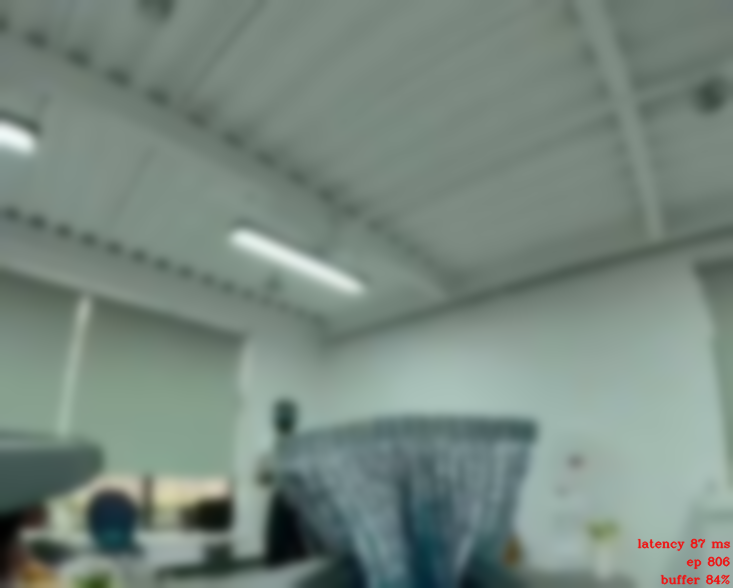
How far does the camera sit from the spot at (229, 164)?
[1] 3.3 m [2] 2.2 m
2
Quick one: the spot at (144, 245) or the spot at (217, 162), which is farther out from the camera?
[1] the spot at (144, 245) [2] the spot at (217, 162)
1
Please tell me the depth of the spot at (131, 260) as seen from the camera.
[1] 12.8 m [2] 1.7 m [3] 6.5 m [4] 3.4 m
4
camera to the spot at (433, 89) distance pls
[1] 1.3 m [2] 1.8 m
2
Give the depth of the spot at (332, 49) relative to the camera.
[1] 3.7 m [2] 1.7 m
2
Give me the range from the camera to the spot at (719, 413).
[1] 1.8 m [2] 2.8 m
1
